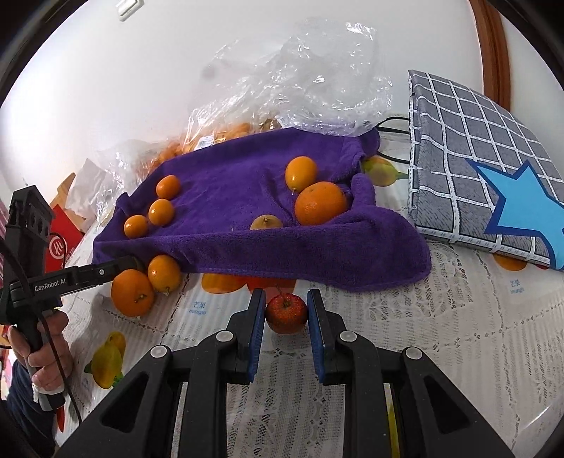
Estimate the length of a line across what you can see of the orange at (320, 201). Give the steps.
Real size ≈ 3.9 cm
Edge pixels: (296, 216), (341, 190)
Apparent size = √((341 − 296)² + (216 − 190)²) = 52 px
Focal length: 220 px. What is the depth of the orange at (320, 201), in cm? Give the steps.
Distance from the camera = focal length × real size / apparent size = 220 × 3.9 / 52 = 16.5 cm
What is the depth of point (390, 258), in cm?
12.0
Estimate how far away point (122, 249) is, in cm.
18.7
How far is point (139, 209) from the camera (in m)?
0.281
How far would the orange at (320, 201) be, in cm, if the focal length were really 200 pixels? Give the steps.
Distance from the camera = focal length × real size / apparent size = 200 × 3.9 / 52 = 15.0 cm
